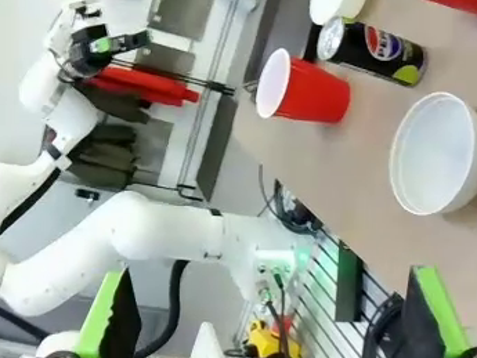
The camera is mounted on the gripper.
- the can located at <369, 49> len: 12.4 cm
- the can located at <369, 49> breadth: 4.6 cm
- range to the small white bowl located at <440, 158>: 48.1 cm
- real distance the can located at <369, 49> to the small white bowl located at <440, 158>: 13.5 cm
